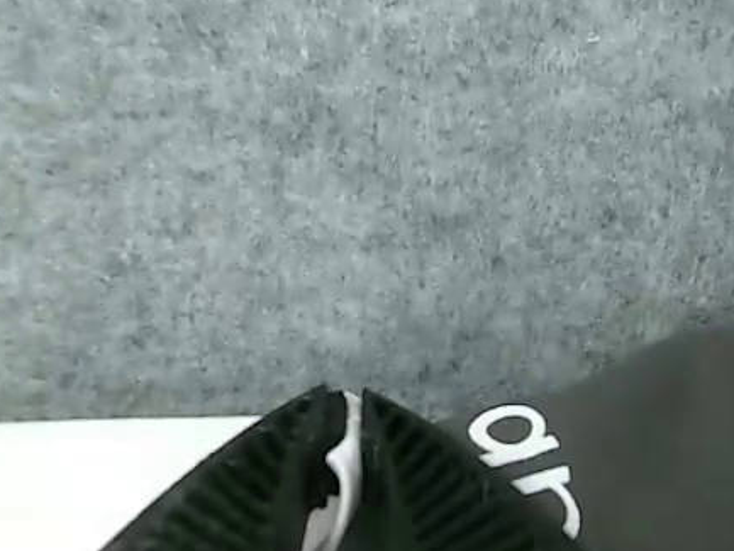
Q1. Please estimate how far the surface at (622, 217) lies from the surface at (500, 280).
A1. 27 mm

Q2. From where this photo was taken, how far away is the surface at (187, 275)?
A2. 146 mm

Q3. Estimate the camera's range to the surface at (622, 217).
A3. 150 mm

Q4. is the surface at (500, 280) closer than 200 mm to the camera
Answer yes or no.
A4. Yes

Q5. Of the surface at (287, 183) and the surface at (475, 485), which lies nearer to the camera?
A5. The surface at (475, 485)

